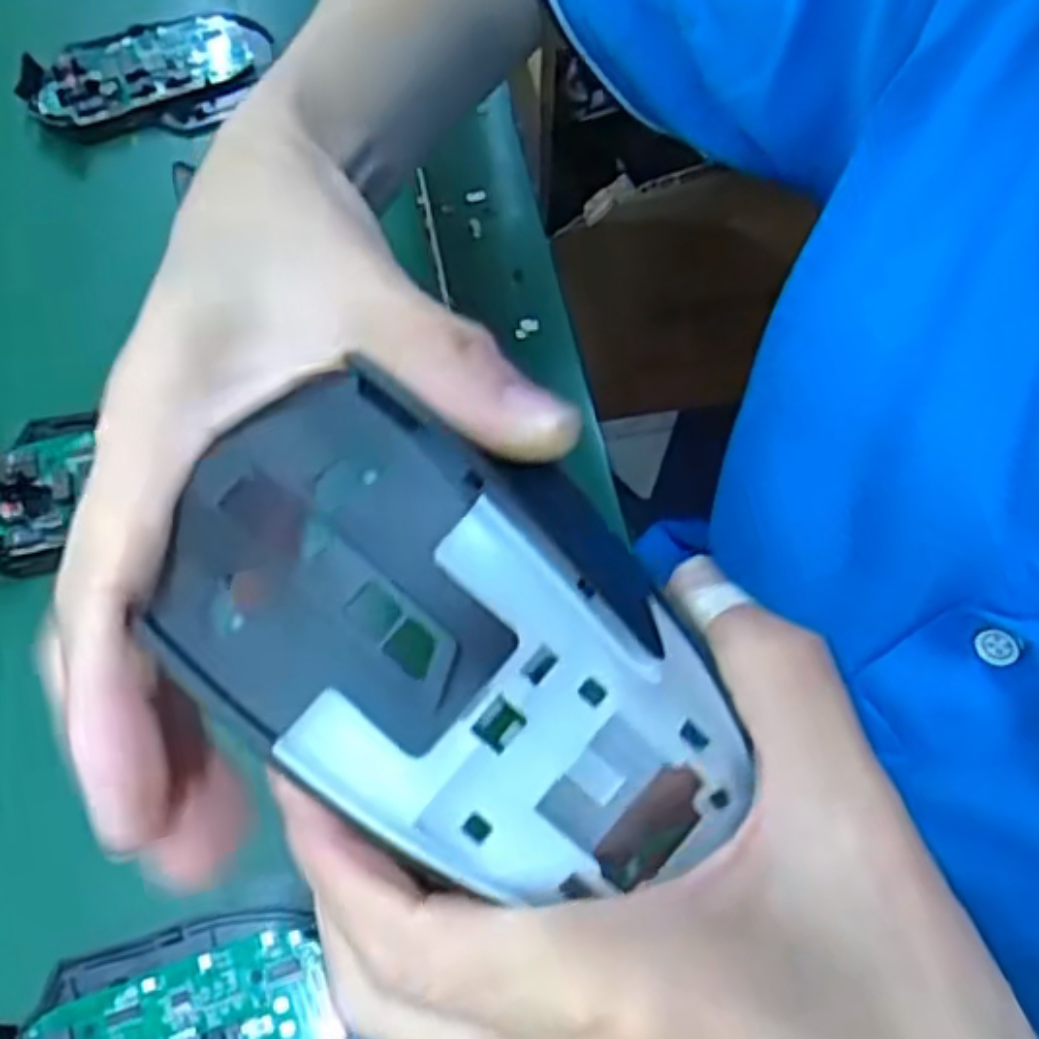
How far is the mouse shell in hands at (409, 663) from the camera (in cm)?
18.8
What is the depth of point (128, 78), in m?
0.500
